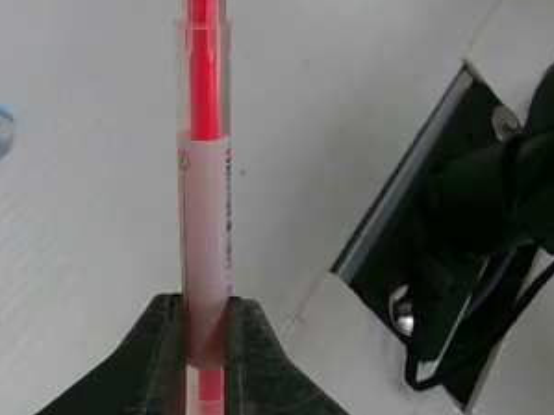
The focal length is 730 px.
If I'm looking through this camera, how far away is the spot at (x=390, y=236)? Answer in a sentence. The camera sees the spot at (x=390, y=236) at a depth of 43.2 centimeters.
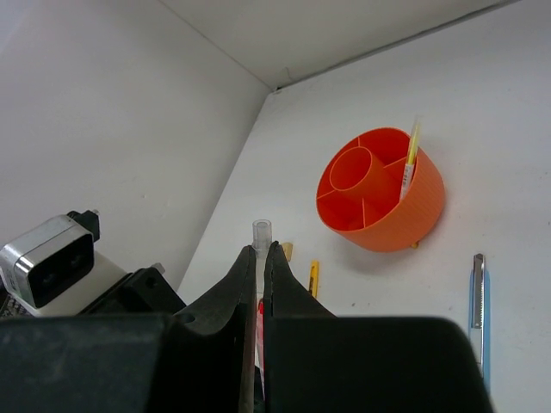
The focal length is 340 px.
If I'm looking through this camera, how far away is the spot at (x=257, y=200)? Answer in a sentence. The camera sees the spot at (x=257, y=200) at a depth of 77.0 centimeters.
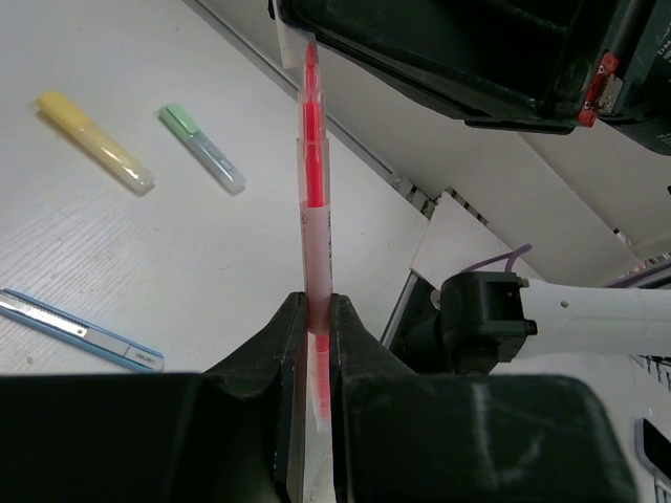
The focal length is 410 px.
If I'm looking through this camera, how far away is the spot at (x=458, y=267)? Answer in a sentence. The camera sees the spot at (x=458, y=267) at a depth of 59.5 centimeters.
